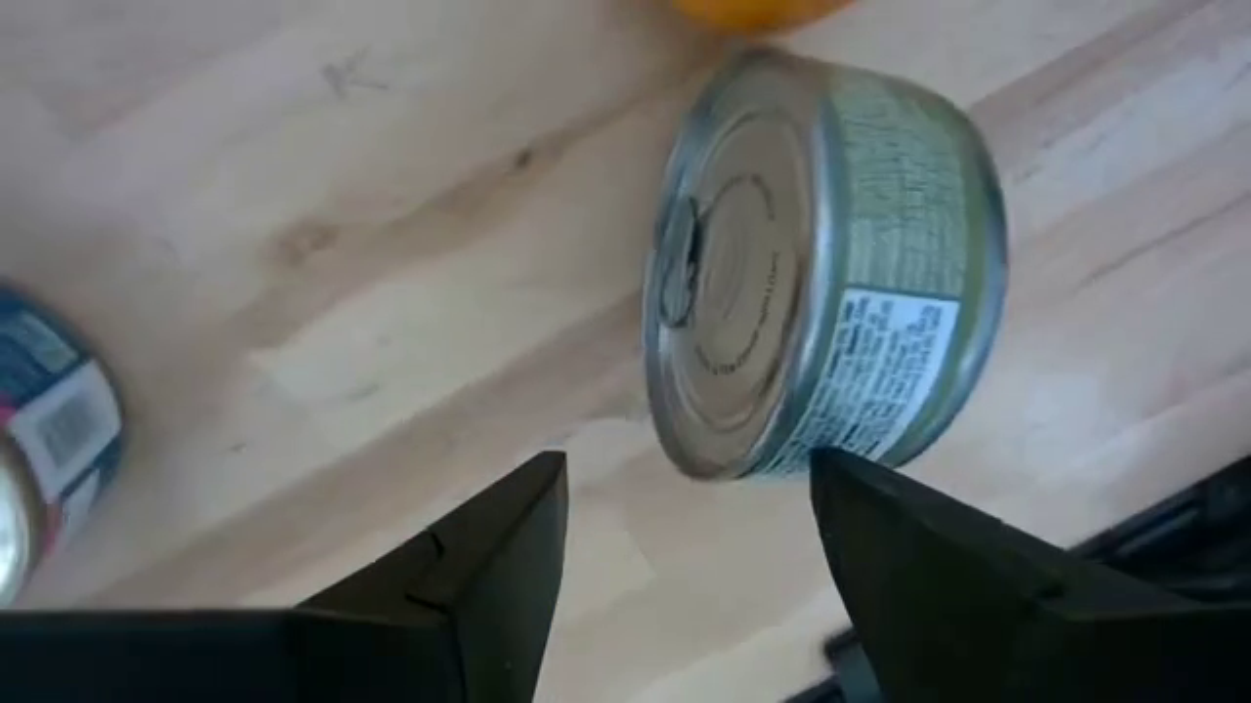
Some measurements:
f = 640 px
silver tin can in view - yes
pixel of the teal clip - can't see any teal clip
